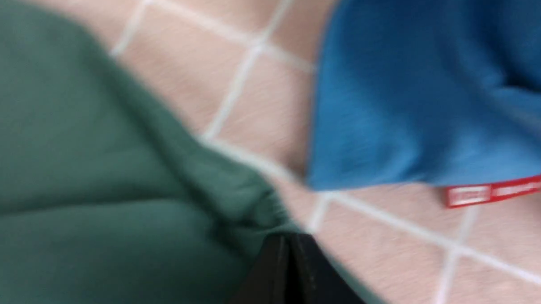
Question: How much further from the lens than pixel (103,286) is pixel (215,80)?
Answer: 0.022 m

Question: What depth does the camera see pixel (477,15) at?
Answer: 0.104 m

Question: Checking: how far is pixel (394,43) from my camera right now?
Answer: 0.125 m

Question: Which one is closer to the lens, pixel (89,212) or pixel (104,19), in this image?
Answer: Pixel (89,212)

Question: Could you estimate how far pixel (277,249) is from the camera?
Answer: 0.102 m

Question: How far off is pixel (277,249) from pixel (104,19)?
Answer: 0.106 m

